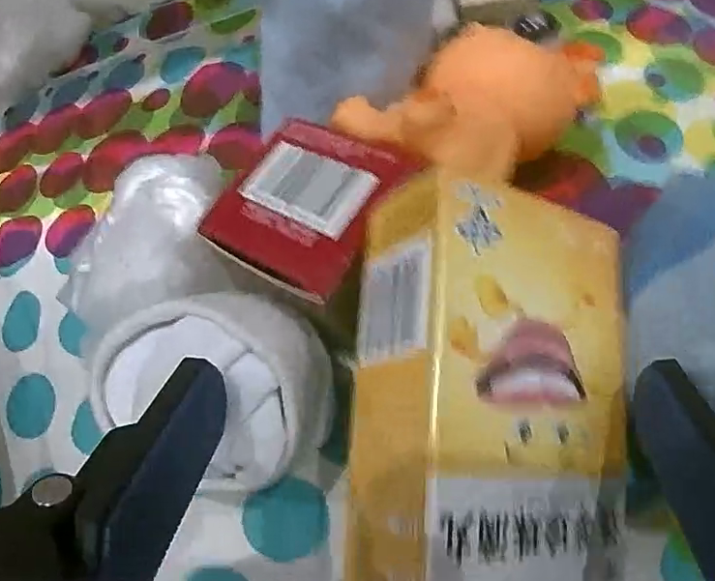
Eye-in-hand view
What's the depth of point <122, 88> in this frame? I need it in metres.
Around 0.261 metres.

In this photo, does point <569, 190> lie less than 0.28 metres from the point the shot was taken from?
yes

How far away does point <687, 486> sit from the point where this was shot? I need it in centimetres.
The depth is 8.3 centimetres.

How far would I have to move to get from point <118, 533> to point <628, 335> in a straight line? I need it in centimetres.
10.4 centimetres or so.

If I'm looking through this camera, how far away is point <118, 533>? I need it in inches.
Its depth is about 2.9 inches.

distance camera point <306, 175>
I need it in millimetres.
148 millimetres.

